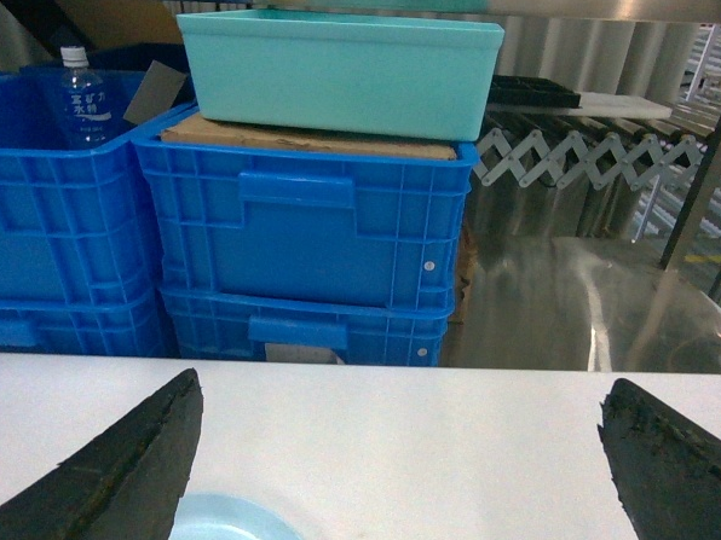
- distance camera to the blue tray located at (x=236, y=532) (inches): 13.1
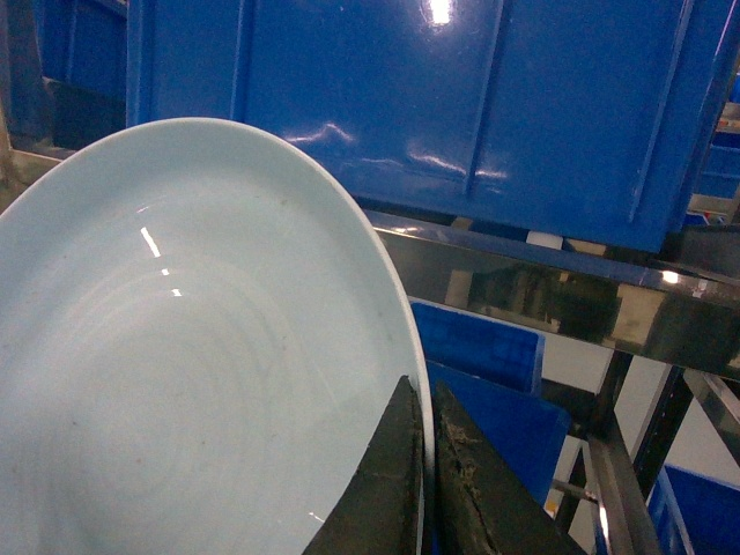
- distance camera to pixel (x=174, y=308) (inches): 5.4
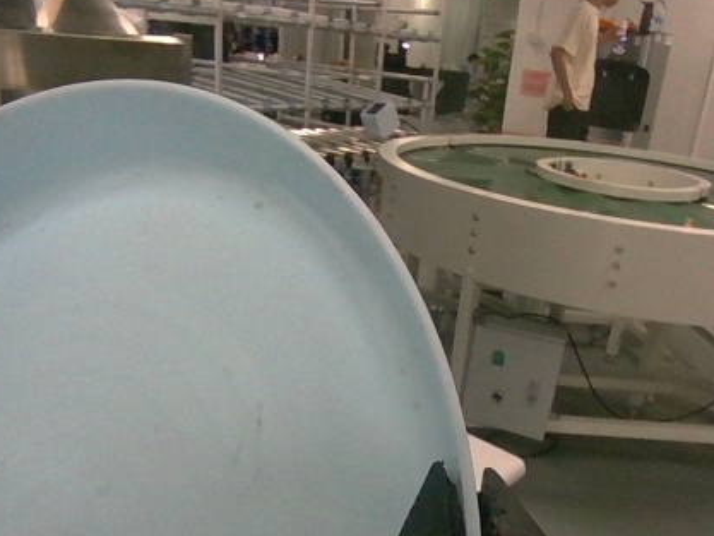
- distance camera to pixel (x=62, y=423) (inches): 5.5
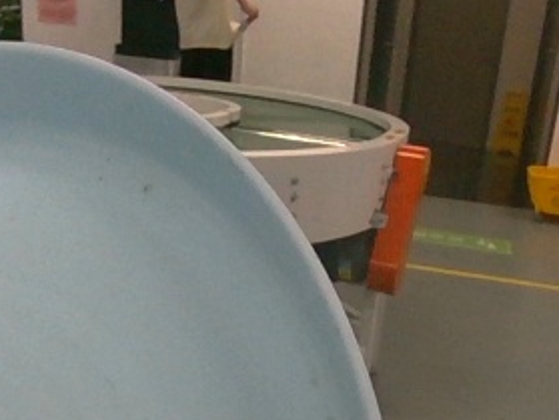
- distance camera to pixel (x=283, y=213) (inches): 4.3
